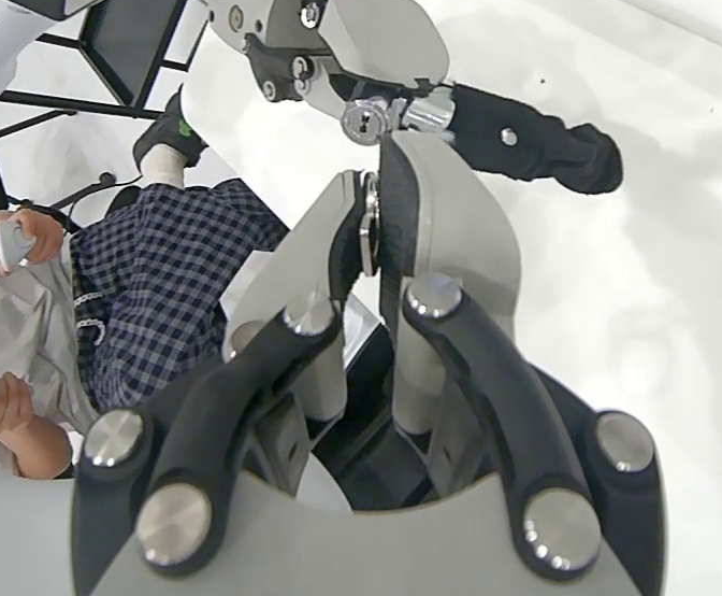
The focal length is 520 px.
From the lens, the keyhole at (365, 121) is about 180 mm away.
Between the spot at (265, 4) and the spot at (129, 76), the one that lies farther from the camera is the spot at (129, 76).
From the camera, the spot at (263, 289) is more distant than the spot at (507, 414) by 26 mm.
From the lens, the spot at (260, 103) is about 624 mm away.
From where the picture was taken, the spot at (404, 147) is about 110 mm away.
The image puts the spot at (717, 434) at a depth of 396 mm.
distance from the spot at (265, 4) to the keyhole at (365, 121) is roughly 79 mm
